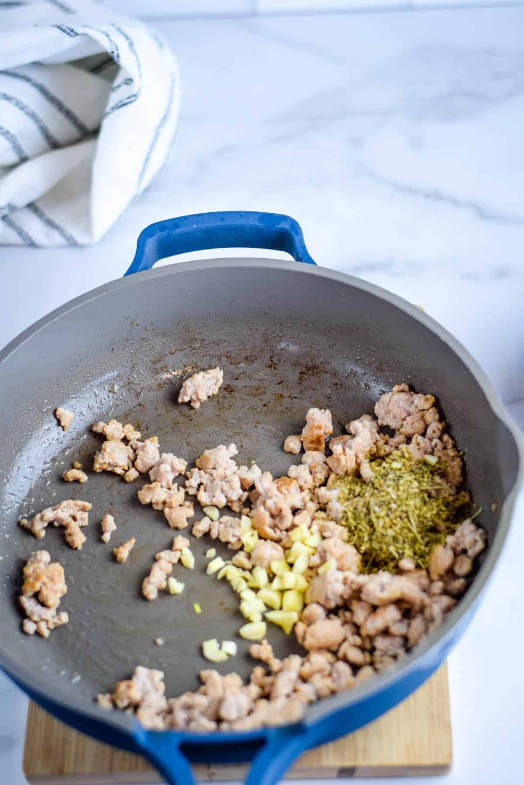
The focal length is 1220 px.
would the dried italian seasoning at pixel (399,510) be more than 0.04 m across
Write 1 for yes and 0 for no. 1
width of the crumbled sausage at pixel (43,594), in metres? Roughly 0.023 m
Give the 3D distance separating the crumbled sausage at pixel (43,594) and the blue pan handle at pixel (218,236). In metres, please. Roughly 0.216 m
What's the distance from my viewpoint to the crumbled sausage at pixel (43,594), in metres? Roughly 0.616 m
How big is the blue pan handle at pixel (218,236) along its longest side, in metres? Roughly 0.090 m
